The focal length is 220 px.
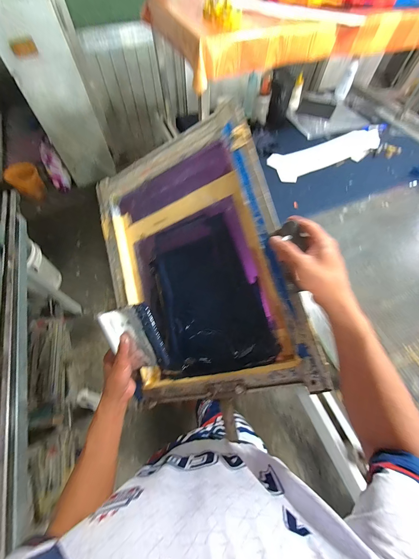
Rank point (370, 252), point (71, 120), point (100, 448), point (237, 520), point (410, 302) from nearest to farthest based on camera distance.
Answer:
point (237, 520) < point (100, 448) < point (410, 302) < point (370, 252) < point (71, 120)

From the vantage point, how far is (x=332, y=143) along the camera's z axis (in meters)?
1.002

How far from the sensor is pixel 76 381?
3.399 ft

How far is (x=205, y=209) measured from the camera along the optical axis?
1.490 feet

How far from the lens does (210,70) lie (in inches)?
23.66

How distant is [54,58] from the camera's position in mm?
1209

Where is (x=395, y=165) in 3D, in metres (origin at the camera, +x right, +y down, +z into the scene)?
(0.813, -0.496, 0.944)

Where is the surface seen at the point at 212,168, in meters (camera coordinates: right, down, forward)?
(0.006, -0.239, 0.467)

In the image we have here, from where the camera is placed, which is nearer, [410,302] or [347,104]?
[410,302]

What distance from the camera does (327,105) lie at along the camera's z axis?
47.65 inches

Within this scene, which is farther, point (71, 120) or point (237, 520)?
point (71, 120)

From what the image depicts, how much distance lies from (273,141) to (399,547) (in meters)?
1.166

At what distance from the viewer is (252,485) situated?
268mm

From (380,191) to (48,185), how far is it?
2126 millimetres

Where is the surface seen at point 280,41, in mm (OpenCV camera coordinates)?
(205, -681, 621)

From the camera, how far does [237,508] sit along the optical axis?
0.218m

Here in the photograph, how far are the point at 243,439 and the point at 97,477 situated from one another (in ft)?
1.019

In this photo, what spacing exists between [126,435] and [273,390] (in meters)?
0.786

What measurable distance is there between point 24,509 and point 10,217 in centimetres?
92.3

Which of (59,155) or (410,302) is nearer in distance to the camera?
(410,302)

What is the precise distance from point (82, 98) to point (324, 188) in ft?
5.255

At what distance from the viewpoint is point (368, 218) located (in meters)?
0.799

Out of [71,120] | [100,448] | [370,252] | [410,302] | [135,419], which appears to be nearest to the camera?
[100,448]
